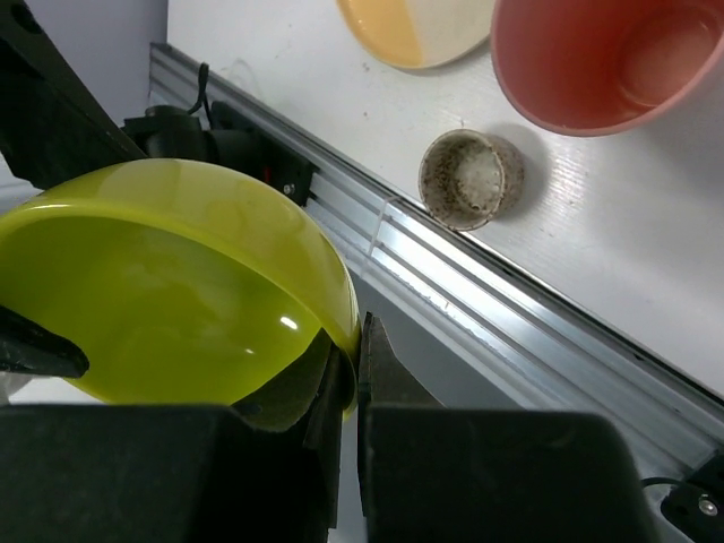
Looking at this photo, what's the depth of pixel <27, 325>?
It's 12 centimetres away.
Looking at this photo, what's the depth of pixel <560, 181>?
It's 31 centimetres away.
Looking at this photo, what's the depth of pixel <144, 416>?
It's 3 centimetres away.
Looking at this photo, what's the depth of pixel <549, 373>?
It's 35 centimetres away.
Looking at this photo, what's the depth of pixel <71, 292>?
It's 15 centimetres away.
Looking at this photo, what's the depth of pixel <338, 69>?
It's 43 centimetres away.
